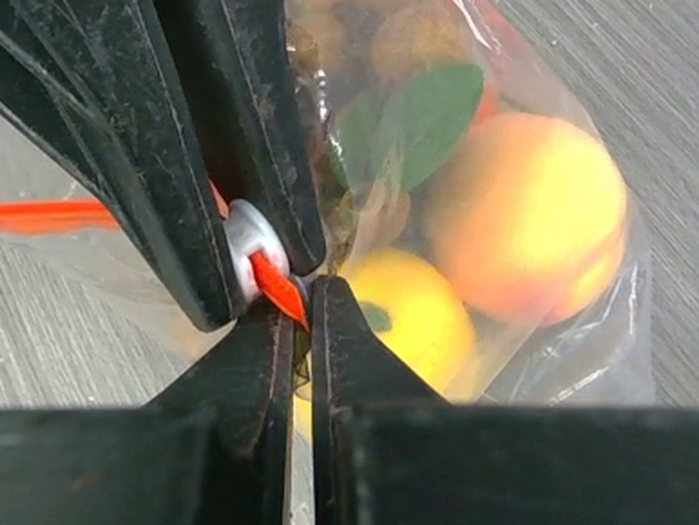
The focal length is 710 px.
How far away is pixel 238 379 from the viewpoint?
91mm

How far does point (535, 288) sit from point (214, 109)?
17.5cm

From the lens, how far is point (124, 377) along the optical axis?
13.97 inches

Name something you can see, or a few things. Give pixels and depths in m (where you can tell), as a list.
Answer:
- zipper strip (281, 290): 0.115 m
- orange-red zipper (20, 216)
- orange fruit (526, 214): 0.247 m
- slider (247, 250): 0.111 m

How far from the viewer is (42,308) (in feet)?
1.205

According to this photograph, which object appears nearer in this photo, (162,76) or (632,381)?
(162,76)

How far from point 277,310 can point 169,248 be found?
0.024m

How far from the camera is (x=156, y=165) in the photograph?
0.307ft

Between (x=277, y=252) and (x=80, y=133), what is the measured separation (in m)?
0.035

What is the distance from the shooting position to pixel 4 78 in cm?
11.4

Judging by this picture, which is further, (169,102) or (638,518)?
(169,102)

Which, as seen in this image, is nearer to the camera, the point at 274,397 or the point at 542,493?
the point at 542,493

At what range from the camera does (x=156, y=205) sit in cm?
9.7

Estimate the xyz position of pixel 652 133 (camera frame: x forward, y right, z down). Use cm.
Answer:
(38.8, 16.4, -7.1)

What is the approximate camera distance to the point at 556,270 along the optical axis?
250 millimetres

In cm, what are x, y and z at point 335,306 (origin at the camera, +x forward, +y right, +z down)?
(12.2, -0.2, 0.7)

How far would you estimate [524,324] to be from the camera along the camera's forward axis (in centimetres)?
26.0

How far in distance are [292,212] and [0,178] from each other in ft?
1.124
